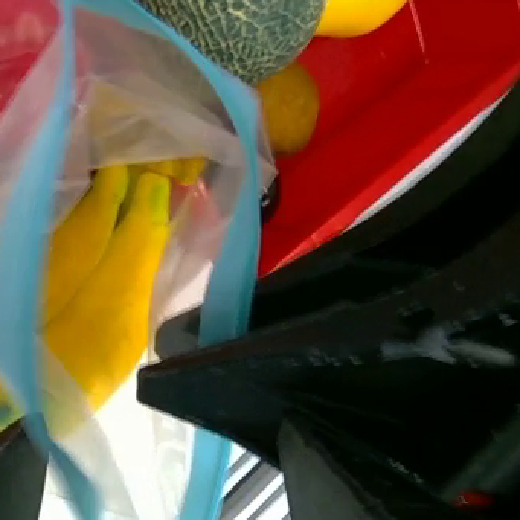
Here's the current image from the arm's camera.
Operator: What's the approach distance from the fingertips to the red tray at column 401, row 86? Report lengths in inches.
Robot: About 14.2 in
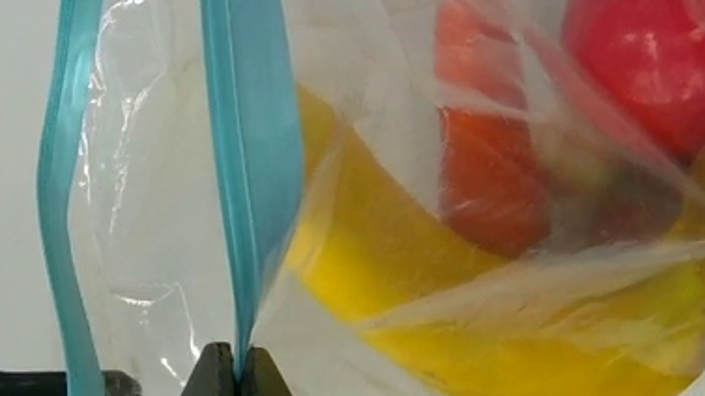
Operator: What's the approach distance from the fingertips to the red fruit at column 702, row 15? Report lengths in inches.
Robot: About 5.2 in
